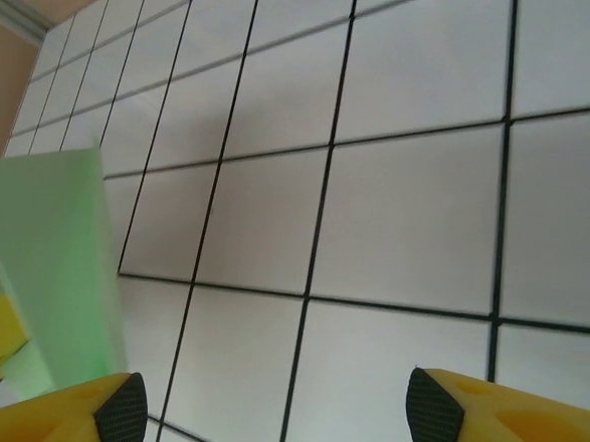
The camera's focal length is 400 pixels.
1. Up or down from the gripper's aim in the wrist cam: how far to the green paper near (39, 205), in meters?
Offset is 0.015 meters up.
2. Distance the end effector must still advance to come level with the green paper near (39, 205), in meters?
0.084 meters from the fingertips.
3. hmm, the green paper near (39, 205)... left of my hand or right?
Going by the photo, left.
